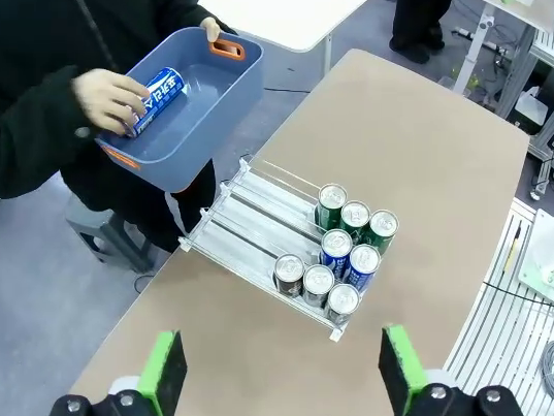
Query: How far away from the viewer does pixel (63, 334) sit?
Result: Approximately 155.7 centimetres.
Query: Give me the depth of the blue can located at (160, 94).
Result: Approximately 60.1 centimetres.
Query: Tell me the distance from the camera to pixel (176, 292).
Result: Approximately 73.1 centimetres.
Query: Taking 200 centimetres as the threshold, is pixel (327, 69) beyond it from the camera? (Y/N)
Result: N.
